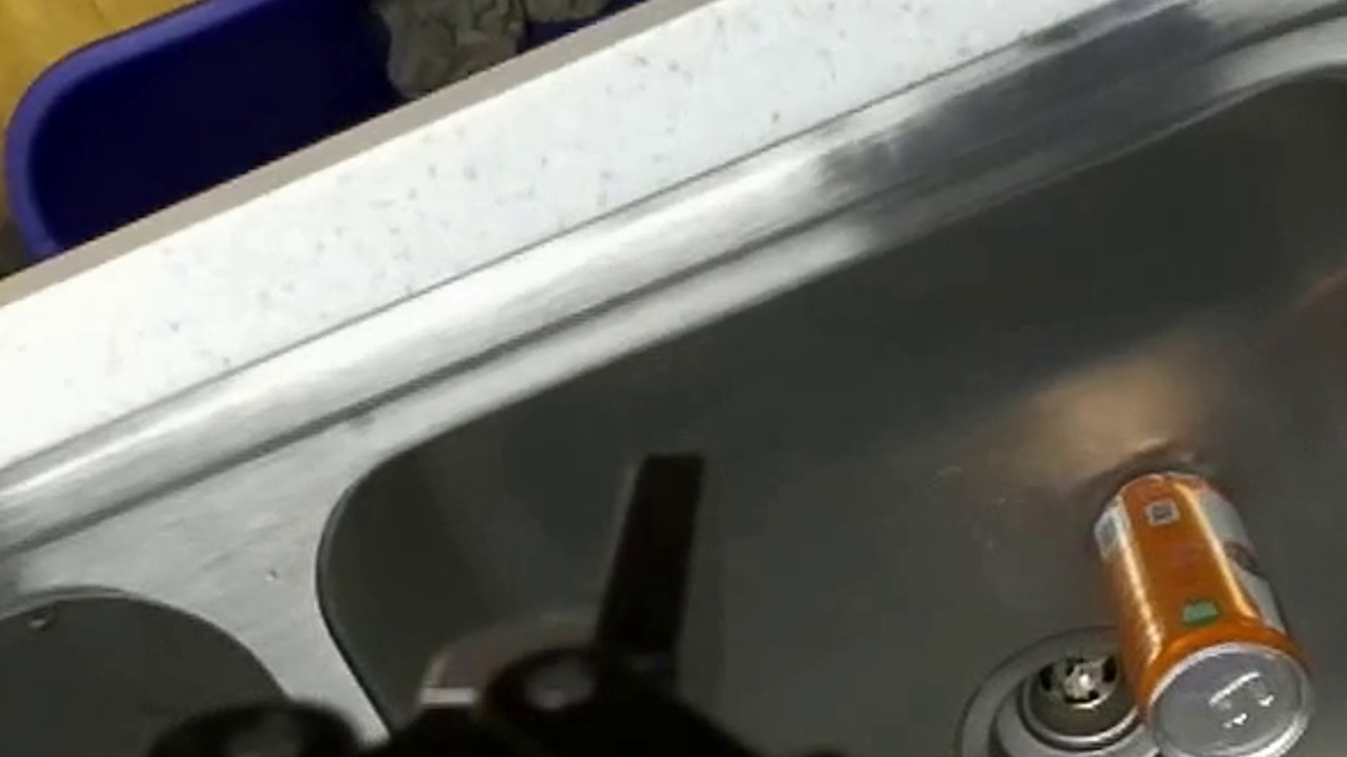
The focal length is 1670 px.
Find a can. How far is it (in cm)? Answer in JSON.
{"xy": [1192, 579], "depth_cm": 56.7}
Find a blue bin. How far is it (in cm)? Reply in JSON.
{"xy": [170, 111], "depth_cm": 93.1}
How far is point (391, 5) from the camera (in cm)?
117.3
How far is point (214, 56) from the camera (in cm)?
93.0
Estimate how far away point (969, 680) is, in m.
0.664
